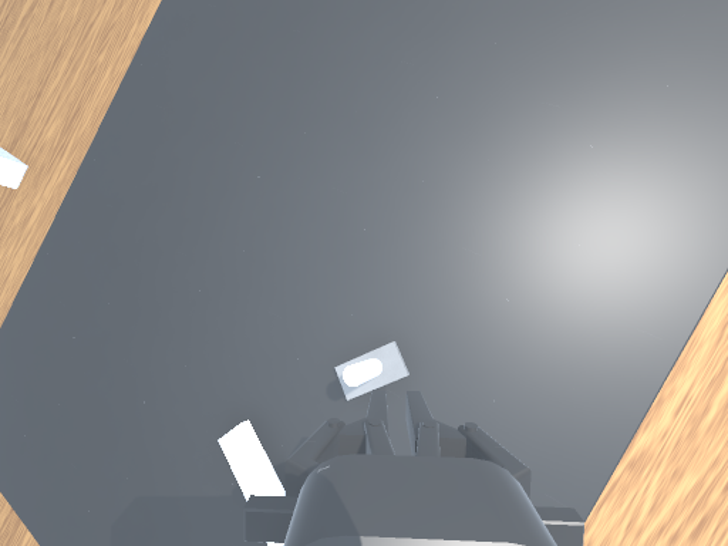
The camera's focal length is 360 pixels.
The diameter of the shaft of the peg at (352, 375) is 17 mm.
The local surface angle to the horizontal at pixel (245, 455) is 0°.
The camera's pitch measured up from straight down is 20°.
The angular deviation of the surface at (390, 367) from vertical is 89°.
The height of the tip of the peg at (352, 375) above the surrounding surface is 60 mm.
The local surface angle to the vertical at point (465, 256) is 90°.
